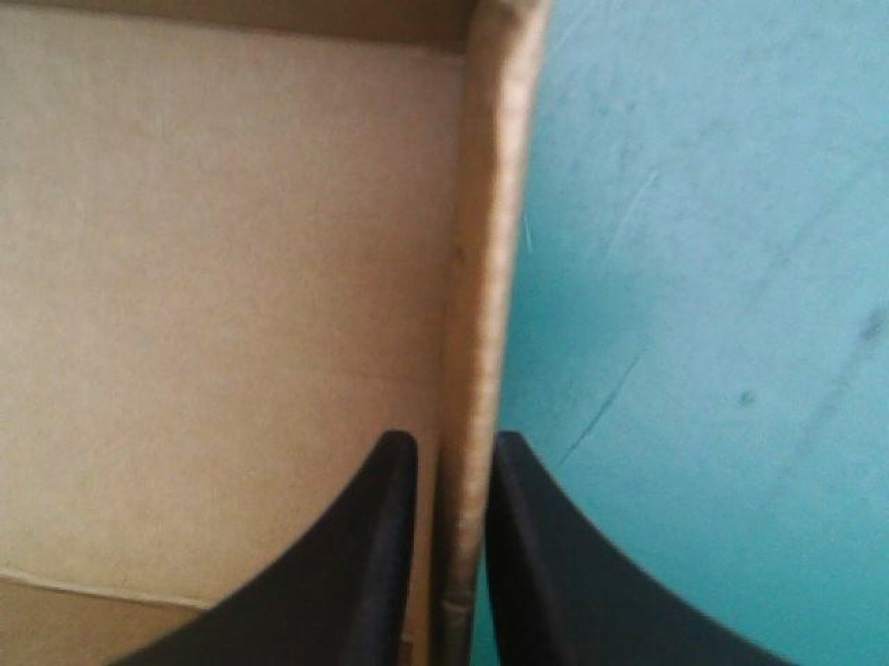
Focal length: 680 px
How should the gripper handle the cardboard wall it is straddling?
Close gently on the edge so the cardboard doesn't get crushed or bent.
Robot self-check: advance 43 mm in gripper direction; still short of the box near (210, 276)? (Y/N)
Y.
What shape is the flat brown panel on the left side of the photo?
It looks roughly rectangular, with straight edges at its top and bottom.
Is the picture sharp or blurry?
Somewhat blurry, especially up close
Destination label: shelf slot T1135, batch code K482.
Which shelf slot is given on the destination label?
The label gives shelf slot T1135.
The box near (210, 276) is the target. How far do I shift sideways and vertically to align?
Correction is 63 mm to the left and 15 mm up.
